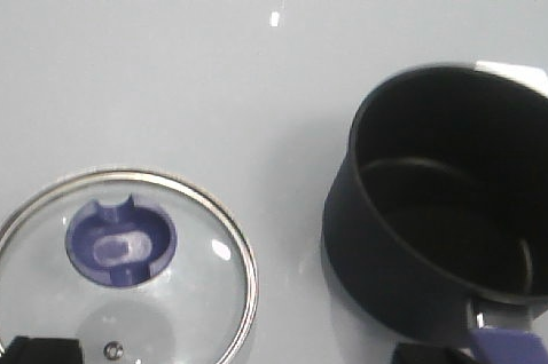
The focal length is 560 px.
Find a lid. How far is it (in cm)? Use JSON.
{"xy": [125, 262], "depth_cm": 31.4}
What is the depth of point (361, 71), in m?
0.50
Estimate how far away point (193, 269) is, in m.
0.38
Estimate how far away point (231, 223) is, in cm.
39.6
